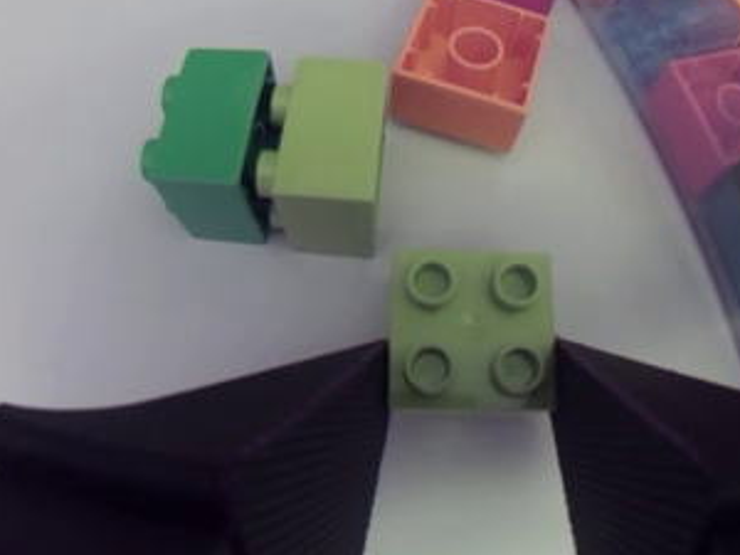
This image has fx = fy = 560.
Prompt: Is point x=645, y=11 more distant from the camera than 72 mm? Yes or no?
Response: Yes

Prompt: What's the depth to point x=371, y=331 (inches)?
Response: That's 4.9 in.

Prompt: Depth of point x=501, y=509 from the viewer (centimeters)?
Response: 11.2 cm.

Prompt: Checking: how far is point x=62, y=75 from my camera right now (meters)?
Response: Point x=62, y=75 sits about 0.146 m away.

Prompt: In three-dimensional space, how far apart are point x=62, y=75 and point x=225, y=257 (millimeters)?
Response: Roughly 84 mm in a straight line.

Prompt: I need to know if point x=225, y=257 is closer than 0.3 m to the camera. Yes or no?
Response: Yes

